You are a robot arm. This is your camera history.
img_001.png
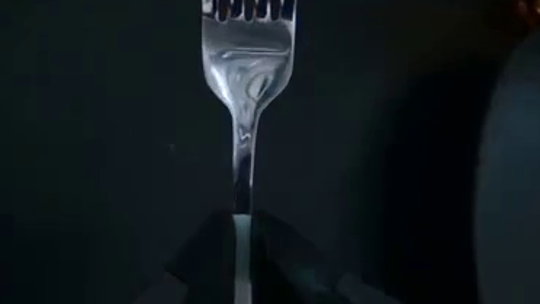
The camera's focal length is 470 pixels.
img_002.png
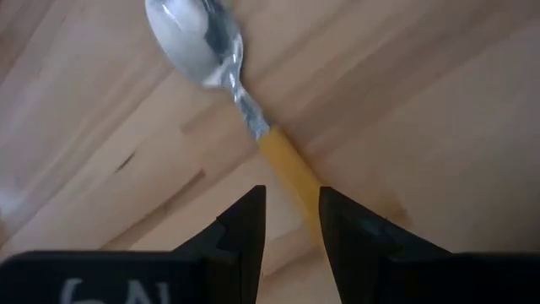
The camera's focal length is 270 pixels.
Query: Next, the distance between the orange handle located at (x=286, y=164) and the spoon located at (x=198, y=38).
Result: About 7.6 cm.
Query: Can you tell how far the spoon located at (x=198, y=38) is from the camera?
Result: About 13.3 cm.
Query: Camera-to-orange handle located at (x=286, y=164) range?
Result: About 12.2 cm.
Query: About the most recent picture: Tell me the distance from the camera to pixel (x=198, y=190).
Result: About 15.1 cm.
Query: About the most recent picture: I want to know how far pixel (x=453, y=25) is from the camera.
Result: About 10.3 cm.
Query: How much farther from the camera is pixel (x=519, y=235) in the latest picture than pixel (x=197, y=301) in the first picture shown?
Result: 3.7 cm.
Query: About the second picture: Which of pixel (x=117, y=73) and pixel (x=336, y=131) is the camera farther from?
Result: Pixel (x=117, y=73).
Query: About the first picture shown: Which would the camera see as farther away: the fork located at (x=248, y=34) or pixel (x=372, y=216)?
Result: Pixel (x=372, y=216).
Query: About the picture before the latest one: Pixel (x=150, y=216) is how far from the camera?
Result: About 17.5 cm.
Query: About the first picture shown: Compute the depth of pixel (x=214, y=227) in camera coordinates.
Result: About 9.3 cm.
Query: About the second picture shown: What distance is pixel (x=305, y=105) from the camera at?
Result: About 12.6 cm.
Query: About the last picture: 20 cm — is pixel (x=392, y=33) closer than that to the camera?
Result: Yes.
